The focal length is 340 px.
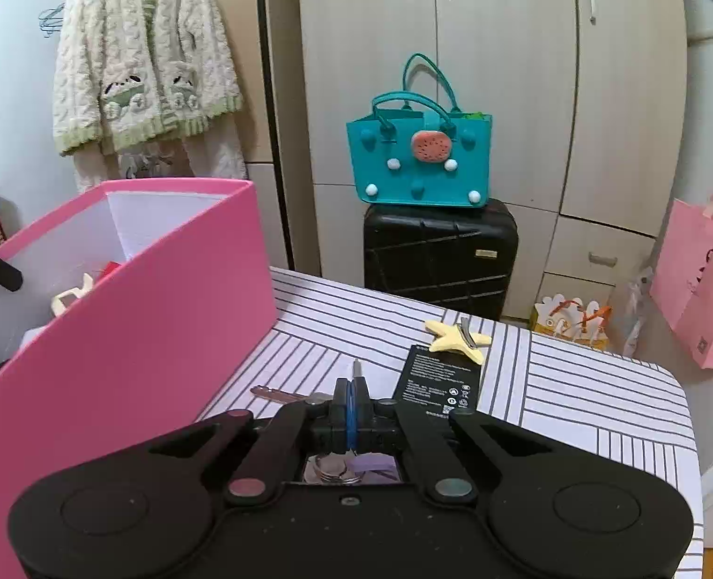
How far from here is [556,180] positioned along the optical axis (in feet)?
2.592

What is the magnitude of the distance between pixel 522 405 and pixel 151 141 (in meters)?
1.029

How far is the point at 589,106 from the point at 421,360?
33.85 inches

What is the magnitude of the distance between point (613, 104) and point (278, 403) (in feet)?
3.214

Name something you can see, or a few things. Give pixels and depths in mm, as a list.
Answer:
- striped worktop (589, 406): 190 mm
- pink box (134, 321): 137 mm

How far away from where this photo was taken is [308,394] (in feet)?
0.691

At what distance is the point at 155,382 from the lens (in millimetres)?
154

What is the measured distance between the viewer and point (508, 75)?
68.0cm

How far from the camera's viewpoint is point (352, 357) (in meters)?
0.236

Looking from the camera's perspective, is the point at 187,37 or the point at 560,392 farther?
the point at 187,37

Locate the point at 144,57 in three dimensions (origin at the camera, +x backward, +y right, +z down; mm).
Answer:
(-650, -558, -635)

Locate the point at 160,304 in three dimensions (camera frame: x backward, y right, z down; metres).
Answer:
(-0.151, -0.095, 0.006)

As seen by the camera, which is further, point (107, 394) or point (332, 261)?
point (332, 261)

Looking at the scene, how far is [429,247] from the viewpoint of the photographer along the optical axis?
762 millimetres

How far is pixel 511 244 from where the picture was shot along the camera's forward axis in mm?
718

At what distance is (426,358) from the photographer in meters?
0.223

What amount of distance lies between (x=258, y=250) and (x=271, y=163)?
103.3 cm

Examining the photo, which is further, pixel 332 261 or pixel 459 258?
pixel 332 261
